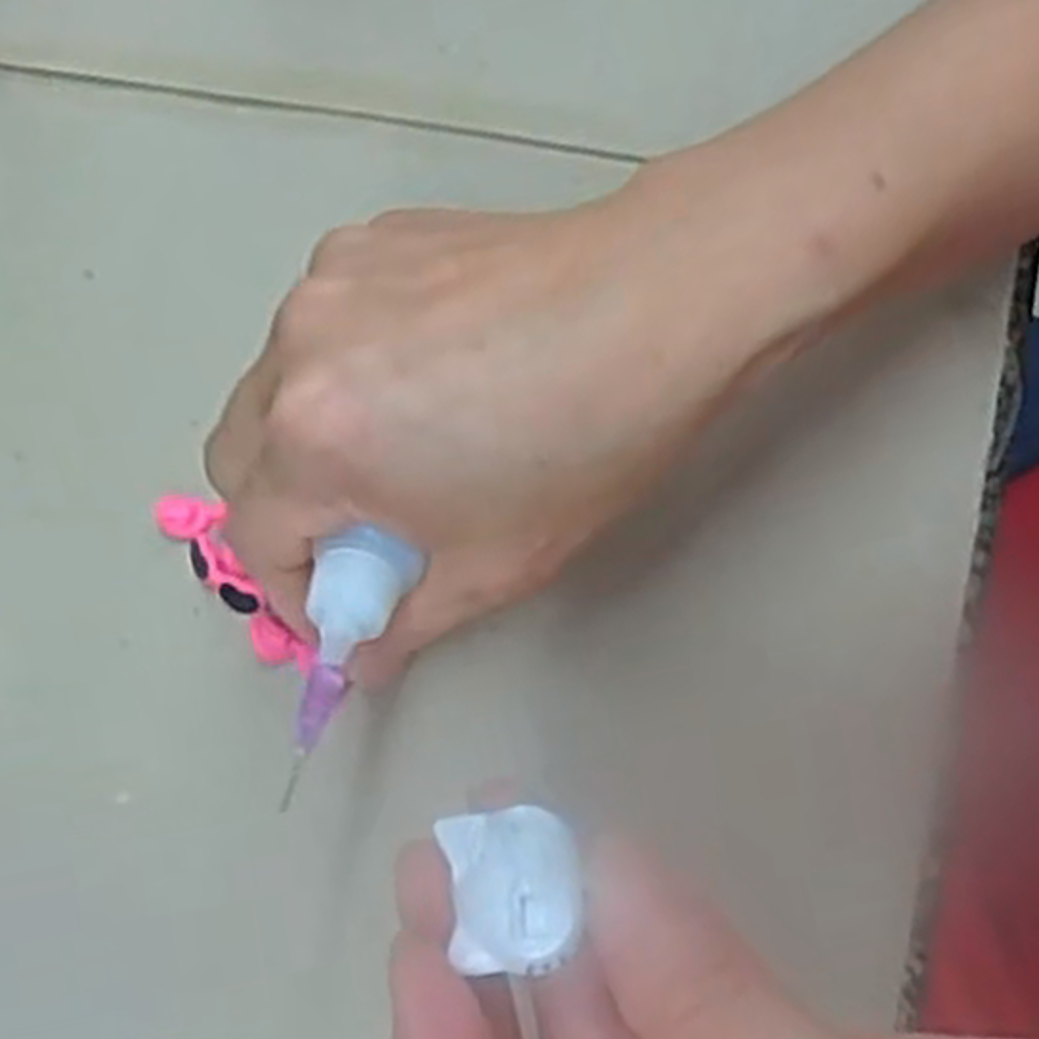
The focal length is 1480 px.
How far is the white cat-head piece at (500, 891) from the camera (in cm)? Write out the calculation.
Edges: (514, 805), (513, 977)
Actual span ≈ 2.6 cm
Apparent span = sqrt((514 - 513)^2 + (977 - 805)^2) = 172 px
Depth = focal length * actual span / apparent span = 1480 * 2.6 / 172 = 22.4 cm
